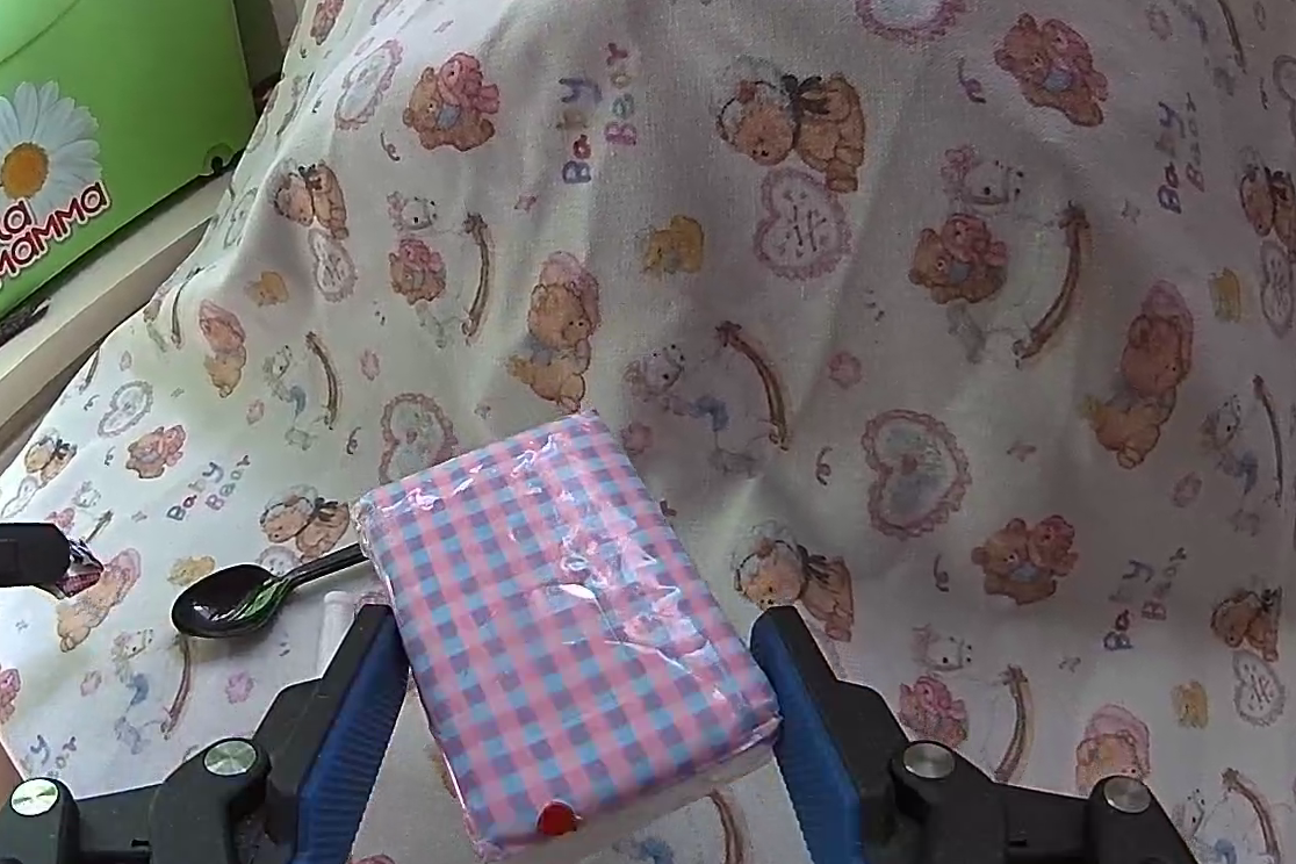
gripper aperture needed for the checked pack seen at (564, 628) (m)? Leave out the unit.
0.049

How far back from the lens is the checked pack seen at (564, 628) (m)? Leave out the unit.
0.109

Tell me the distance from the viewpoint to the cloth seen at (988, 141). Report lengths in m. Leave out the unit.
0.134

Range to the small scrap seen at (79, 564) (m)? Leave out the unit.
0.180

